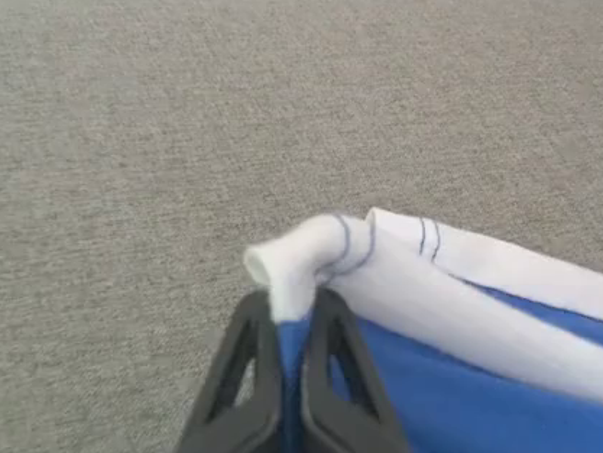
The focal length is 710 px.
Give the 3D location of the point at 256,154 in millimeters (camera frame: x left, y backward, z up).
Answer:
(15, -241, 24)

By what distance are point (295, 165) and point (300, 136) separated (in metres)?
0.01

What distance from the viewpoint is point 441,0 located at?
13.02 inches

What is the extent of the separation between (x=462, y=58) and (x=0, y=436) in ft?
0.75

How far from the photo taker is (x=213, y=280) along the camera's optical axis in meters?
0.21

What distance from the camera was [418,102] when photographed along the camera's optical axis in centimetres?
27.8

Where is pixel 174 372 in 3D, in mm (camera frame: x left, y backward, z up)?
(33, -188, -38)

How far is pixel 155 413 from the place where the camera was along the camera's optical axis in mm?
180

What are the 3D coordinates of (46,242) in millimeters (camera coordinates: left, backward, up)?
(72, -204, -5)

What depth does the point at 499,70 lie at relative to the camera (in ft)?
1.00

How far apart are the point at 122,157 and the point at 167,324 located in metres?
0.06

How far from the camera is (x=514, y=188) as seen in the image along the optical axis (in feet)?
0.85

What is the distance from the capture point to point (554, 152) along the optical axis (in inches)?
10.87

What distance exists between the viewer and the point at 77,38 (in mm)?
262

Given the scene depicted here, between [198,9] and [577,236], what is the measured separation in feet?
0.56

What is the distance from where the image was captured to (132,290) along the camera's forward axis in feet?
0.66
